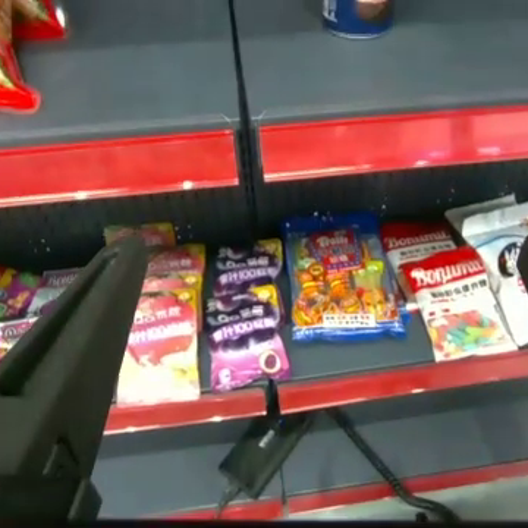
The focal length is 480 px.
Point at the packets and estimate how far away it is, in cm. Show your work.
Location: (336, 279)
Edges: (290, 280), (387, 272)
Span in pixels = sqrt((387 - 290)**2 + (280 - 272)**2) = 97 px
Actual span ~ 14.8 cm
Distance from the camera = focal length * actual span / span in pixels = 480 * 14.8 / 97 = 73.2 cm
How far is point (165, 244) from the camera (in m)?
0.792
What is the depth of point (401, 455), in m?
0.983
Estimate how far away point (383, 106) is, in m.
0.347
